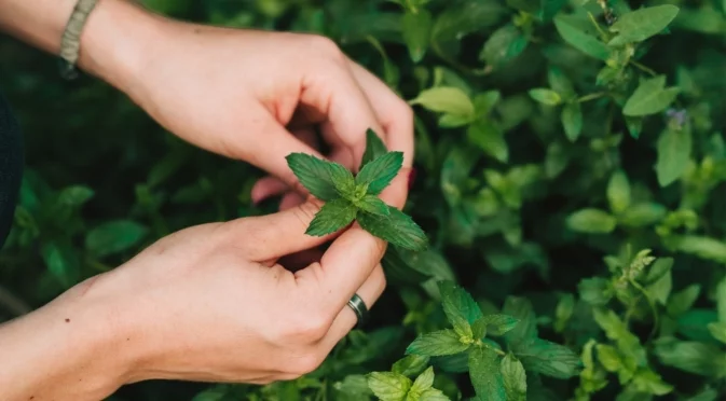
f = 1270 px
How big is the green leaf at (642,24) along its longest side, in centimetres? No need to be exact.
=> 4cm
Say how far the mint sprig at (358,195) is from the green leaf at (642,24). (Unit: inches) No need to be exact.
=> 6in
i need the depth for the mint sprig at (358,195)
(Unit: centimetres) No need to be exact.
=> 59cm
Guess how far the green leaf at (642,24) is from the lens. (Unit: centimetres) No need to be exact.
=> 62cm
